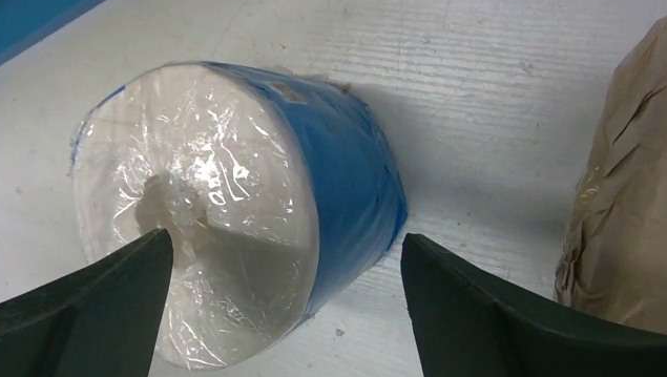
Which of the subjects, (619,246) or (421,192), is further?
(421,192)

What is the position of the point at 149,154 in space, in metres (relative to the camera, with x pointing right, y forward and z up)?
(-0.065, 0.156, 0.012)

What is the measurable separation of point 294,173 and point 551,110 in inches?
4.80

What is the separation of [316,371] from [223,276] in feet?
0.461

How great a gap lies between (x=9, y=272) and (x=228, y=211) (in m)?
0.367

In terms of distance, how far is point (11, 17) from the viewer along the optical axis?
0.318 meters

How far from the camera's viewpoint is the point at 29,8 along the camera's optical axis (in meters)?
0.308

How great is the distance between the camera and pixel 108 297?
0.310 ft

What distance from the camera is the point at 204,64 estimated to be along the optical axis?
146mm

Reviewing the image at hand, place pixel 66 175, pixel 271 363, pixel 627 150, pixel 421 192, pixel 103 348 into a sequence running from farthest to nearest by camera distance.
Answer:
pixel 66 175 > pixel 271 363 > pixel 421 192 > pixel 627 150 > pixel 103 348

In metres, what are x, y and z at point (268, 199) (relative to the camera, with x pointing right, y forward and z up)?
(-0.020, 0.141, -0.003)

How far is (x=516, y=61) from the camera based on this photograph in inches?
7.84

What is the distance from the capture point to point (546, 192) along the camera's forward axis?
20.3 cm

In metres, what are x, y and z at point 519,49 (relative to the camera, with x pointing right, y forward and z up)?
(0.078, 0.198, 0.059)

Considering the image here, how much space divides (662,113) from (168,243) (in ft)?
0.445

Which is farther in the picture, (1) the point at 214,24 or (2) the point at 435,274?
(1) the point at 214,24

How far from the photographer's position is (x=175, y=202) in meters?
0.155

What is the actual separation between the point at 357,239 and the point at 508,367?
0.316 ft

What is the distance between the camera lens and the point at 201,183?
0.490ft

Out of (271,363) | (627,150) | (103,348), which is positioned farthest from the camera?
(271,363)

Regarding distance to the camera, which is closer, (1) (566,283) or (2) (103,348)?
(2) (103,348)

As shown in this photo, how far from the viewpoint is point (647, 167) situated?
10.6 cm

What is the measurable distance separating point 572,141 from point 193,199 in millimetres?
154
